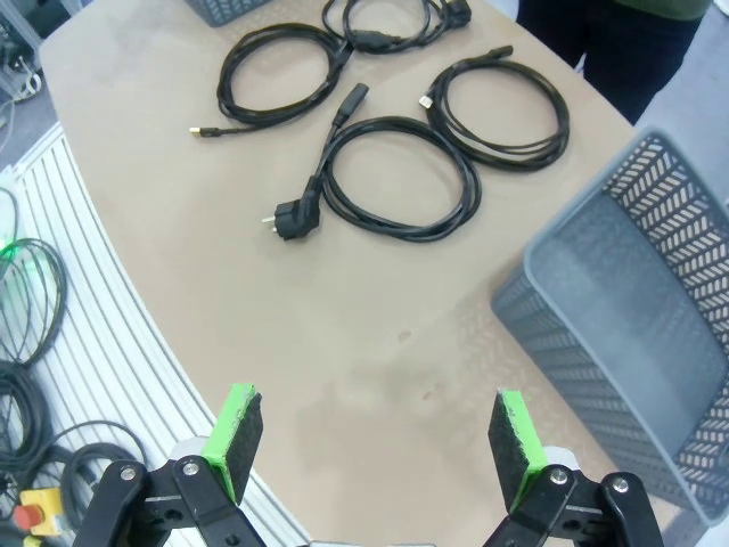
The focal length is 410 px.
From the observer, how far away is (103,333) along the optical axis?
0.53 m

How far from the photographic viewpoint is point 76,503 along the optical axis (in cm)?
45.6

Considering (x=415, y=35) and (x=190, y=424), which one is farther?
(x=190, y=424)

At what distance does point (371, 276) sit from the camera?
39.3cm

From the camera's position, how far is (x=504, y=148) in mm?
395

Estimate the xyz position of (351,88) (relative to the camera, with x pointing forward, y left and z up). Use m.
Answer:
(0.447, 0.015, 0.227)

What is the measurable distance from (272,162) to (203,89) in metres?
0.16

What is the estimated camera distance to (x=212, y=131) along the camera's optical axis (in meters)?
0.43

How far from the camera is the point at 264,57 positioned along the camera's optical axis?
464 mm

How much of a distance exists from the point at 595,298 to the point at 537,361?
0.10m

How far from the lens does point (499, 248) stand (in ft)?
1.30

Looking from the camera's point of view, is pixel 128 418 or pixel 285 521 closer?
pixel 285 521

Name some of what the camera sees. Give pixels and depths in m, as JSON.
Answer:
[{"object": "plug coil", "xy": [399, 176], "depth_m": 0.418}]

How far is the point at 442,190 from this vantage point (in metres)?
0.41

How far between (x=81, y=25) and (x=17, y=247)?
42.2 cm

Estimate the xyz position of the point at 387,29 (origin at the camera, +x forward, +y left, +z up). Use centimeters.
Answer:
(47.2, -3.1, 33.3)

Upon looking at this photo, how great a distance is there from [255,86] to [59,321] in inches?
18.67

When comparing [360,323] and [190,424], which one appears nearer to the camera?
[360,323]
